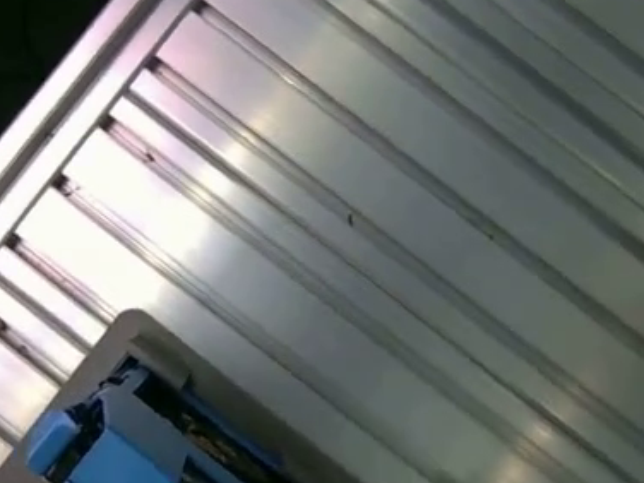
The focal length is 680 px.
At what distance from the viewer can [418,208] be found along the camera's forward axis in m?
0.369

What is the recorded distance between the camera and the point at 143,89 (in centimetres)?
35.4

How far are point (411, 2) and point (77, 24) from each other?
0.940m

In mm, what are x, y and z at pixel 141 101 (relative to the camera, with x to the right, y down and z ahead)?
(-96, -75, 356)

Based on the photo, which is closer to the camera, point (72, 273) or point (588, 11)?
point (72, 273)

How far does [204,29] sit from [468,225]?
0.571ft

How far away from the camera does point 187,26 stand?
0.359 metres

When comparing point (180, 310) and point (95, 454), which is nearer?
point (95, 454)

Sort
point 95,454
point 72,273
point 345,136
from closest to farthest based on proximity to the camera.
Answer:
point 95,454, point 72,273, point 345,136

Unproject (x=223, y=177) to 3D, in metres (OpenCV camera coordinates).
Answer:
(-0.052, -0.034, 0.357)

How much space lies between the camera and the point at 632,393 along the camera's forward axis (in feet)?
1.234

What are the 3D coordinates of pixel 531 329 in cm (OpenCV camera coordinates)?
(10.9, 4.6, 37.2)

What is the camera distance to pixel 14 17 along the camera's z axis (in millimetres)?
1136

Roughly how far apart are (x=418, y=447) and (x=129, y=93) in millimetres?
241

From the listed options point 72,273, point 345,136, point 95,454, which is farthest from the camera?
point 345,136

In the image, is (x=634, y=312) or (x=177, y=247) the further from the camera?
(x=634, y=312)

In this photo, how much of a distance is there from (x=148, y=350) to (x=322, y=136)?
14.4cm

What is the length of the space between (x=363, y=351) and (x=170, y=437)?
0.150 metres

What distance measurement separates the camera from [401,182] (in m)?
0.369

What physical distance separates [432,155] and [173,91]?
0.141m

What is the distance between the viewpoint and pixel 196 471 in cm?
21.6

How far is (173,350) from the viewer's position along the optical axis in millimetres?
342

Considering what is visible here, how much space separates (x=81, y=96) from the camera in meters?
0.354
